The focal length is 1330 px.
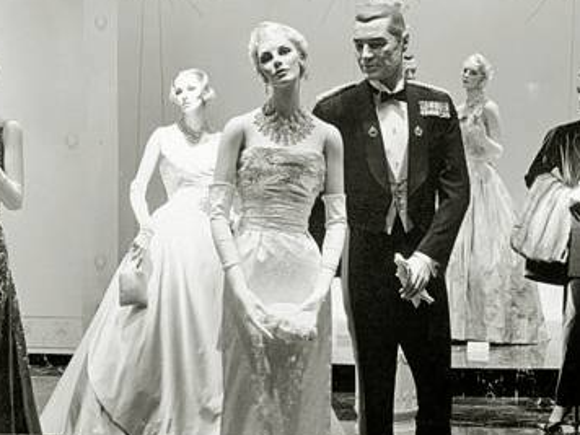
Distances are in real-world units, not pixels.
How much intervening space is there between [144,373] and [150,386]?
61 millimetres

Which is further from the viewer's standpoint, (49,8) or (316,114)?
(49,8)

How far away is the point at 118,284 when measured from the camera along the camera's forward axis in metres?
5.66

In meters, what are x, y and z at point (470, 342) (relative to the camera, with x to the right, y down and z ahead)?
(0.93, 0.65, 6.87)

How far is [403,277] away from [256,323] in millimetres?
484

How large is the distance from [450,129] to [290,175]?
551 mm

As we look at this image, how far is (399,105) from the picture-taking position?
12.5ft

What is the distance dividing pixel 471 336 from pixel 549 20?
196cm

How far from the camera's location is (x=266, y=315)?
138 inches

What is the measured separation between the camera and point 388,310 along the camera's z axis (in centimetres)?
381

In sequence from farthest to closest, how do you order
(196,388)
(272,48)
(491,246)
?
1. (491,246)
2. (196,388)
3. (272,48)

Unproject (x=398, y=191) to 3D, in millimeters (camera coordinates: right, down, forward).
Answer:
(311, -75, 3800)

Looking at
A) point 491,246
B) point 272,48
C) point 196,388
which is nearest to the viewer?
point 272,48

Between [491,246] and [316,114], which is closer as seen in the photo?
[316,114]

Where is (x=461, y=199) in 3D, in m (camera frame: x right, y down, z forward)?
(0.50, -0.05, 3.83)

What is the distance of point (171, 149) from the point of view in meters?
5.74

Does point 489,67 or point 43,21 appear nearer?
point 489,67

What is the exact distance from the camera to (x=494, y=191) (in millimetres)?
6904

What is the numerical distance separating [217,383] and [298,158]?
211 centimetres

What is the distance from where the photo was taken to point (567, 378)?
5714 mm

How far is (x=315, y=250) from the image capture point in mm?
3640

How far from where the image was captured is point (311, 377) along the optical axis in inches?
142

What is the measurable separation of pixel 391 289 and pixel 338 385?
3085mm
